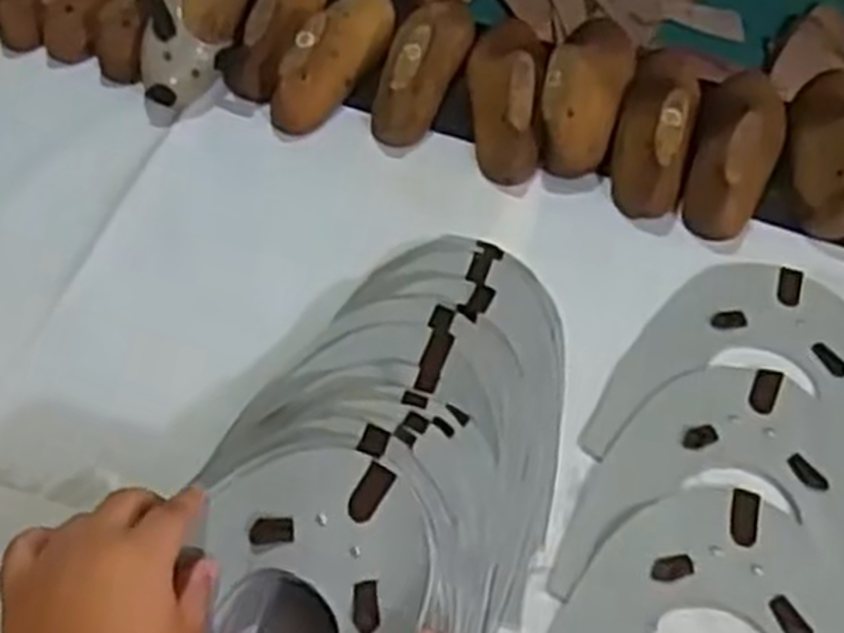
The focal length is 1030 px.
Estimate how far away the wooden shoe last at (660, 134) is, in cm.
65.1
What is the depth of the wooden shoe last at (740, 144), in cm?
63.7
